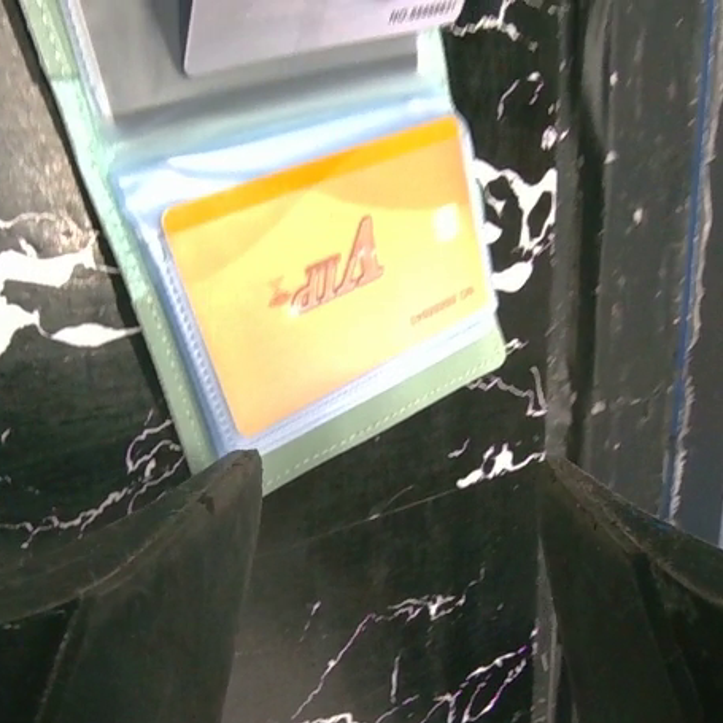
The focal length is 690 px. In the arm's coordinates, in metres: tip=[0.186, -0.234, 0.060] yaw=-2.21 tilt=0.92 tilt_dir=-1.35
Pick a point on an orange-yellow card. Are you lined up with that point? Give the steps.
Orange-yellow card: pixel (331, 253)
Going straight down, the gripper lands at: (306, 434)
Gap right in the picture ≈ 0.009 m
Gap up in the picture ≈ 0.045 m
Picture right, in the arm's axes = (cos(yaw), sin(yaw)) = (cos(-2.21), sin(-2.21)) = (-0.597, -0.803)
Picture up, in the arm's axes = (-sin(yaw), cos(yaw)) = (0.803, -0.597)
Move = gap right × picture right + gap up × picture up = 0.009 × (-0.597, -0.803) + 0.045 × (0.803, -0.597) = (0.031, -0.034) m
Goal = tip + move = (0.186, -0.234) + (0.031, -0.034) = (0.217, -0.268) m
Length of the move = √(0.031² + (-0.034)²) = 0.046 m
Lined up (within 0.02 m)? 0.046 ≥ 0.02, so no
